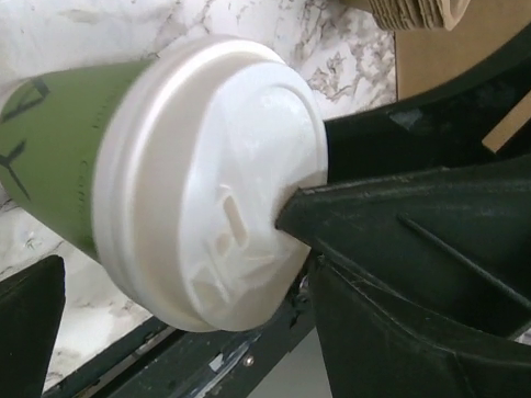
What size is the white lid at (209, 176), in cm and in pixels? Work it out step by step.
Real size ≈ 8.0 cm
Opposite edges: (172, 325), (243, 41)
Size in the image = √((243 − 172)² + (325 − 41)²) = 293 px
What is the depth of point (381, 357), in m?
0.09
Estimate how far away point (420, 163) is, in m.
0.19
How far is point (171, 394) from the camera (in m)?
0.32
